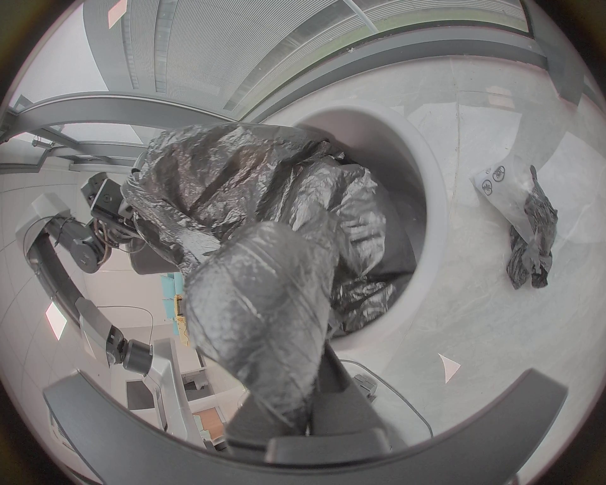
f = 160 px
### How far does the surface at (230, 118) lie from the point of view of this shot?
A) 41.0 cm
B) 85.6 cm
B) 85.6 cm

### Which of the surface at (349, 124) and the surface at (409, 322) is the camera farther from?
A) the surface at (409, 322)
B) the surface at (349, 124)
A) the surface at (409, 322)

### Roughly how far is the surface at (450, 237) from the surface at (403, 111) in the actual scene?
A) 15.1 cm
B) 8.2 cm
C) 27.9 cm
C) 27.9 cm

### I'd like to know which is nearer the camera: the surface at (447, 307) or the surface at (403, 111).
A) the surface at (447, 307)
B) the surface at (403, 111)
A) the surface at (447, 307)

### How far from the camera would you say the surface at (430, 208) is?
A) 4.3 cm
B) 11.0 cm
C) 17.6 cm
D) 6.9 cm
D) 6.9 cm

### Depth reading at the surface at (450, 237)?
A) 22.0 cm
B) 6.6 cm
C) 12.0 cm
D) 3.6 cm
A) 22.0 cm

